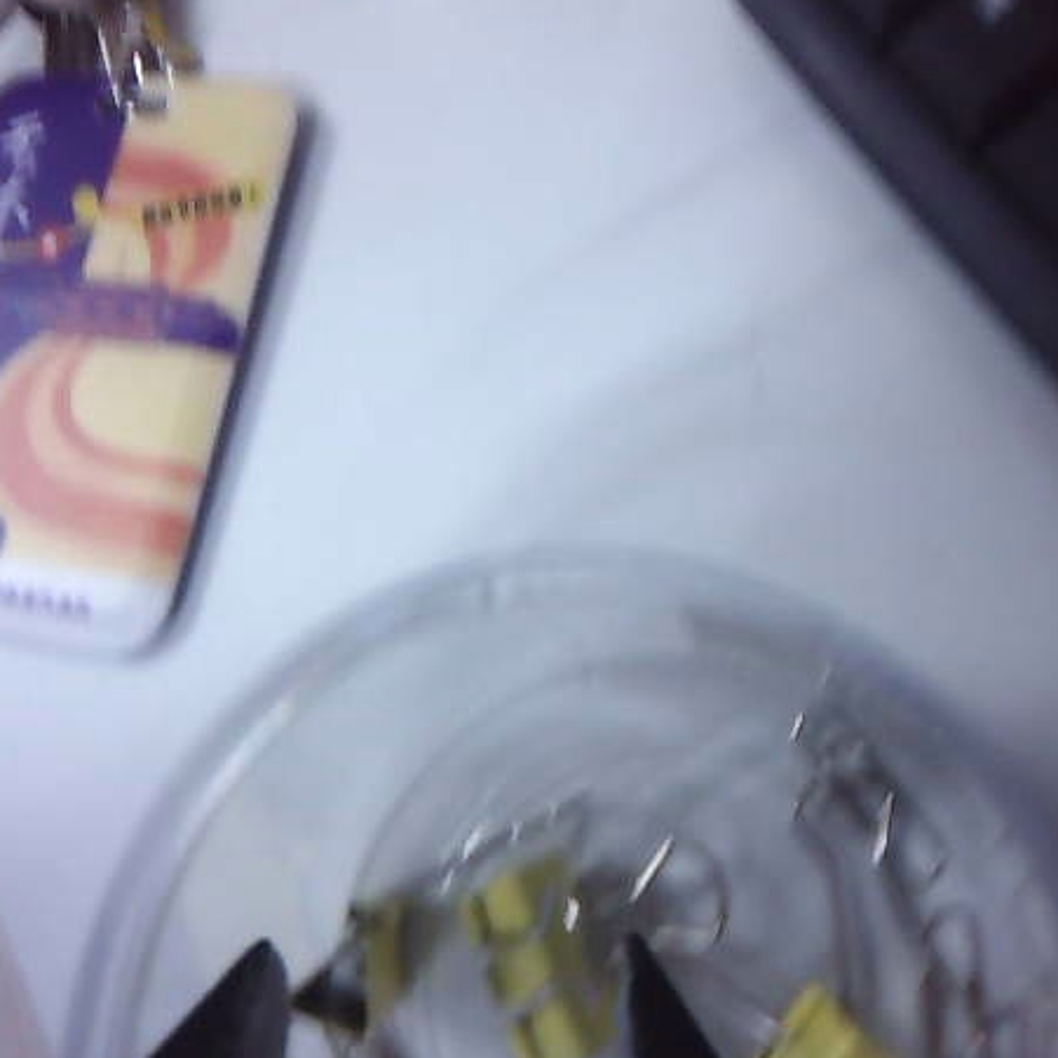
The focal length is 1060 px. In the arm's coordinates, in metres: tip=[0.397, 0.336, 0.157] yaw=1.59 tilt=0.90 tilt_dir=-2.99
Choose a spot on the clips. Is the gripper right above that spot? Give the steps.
Clips: pixel (540, 974)
Spot straight below the gripper: (570, 939)
Gap right in the picture ≈ -0.004 m
Gap up in the picture ≈ -0.005 m
Picture right, in the arm's axes = (cos(yaw), sin(yaw)) = (cos(1.59), sin(1.59)) = (-0.019, 1.000)
Picture up, in the arm's axes = (-sin(yaw), cos(yaw)) = (-1.000, -0.019)
Move = gap right · picture right + gap up · picture up = -0.004 · (-0.019, 1.000) + (-0.005) · (-1.000, -0.019) = (0.005, -0.004) m
Goal = tip + move = (0.397, 0.336) + (0.005, -0.004) = (0.402, 0.332) m
Distance to move = √(0.005² + (-0.004)²) = 0.006 m
Lined up (within 0.02 m)? 0.006 < 0.02, so yes
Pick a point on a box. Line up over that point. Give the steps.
Box: pixel (266, 728)
Spot straight below the gripper: (570, 939)
Gap right in the picture ≈ -0.053 m
Gap up in the picture ≈ 0.031 m
Picture right, in the arm's axes = (cos(yaw), sin(yaw)) = (cos(1.59), sin(1.59)) = (-0.019, 1.000)
Picture up, in the arm's axes = (-sin(yaw), cos(yaw)) = (-1.000, -0.019)
Move = gap right · picture right + gap up · picture up = -0.053 · (-0.019, 1.000) + 0.031 · (-1.000, -0.019) = (-0.030, -0.054) m
Goal = tip + move = (0.397, 0.336) + (-0.030, -0.054) = (0.367, 0.282) m
Distance to move = √((-0.030)² + (-0.054)²) = 0.062 m
Already lined up (within 0.02 m)? 0.062 ≥ 0.02, so no
